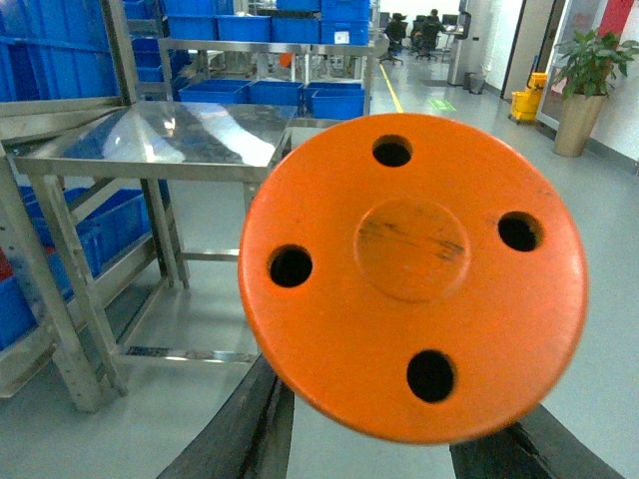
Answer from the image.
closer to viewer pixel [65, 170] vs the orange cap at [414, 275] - The orange cap at [414, 275].
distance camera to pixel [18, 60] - 1.01 m.
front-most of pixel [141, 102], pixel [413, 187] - Pixel [413, 187].
